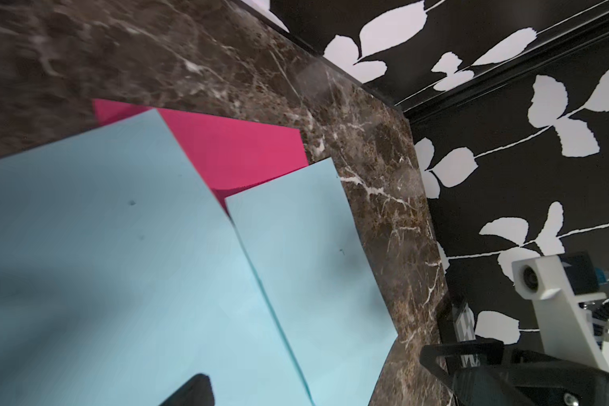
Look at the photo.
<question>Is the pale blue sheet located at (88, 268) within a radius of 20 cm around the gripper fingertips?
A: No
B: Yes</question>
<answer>B</answer>
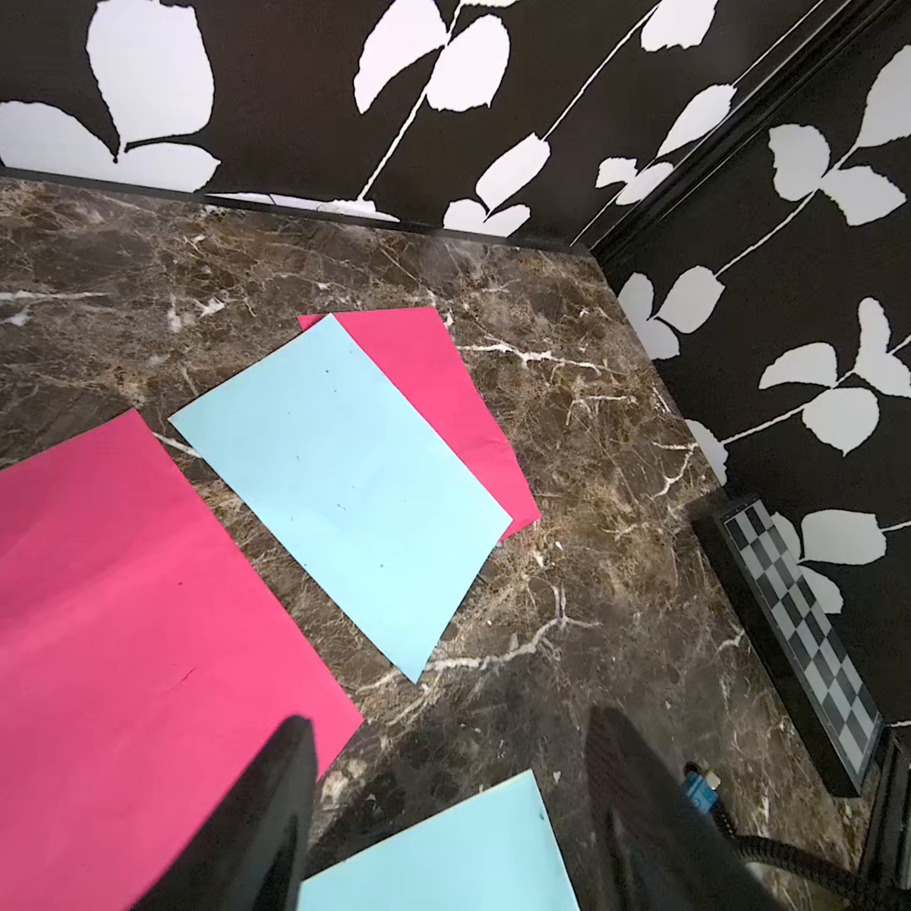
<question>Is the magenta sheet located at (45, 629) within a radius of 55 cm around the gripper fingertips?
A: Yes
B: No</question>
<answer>A</answer>
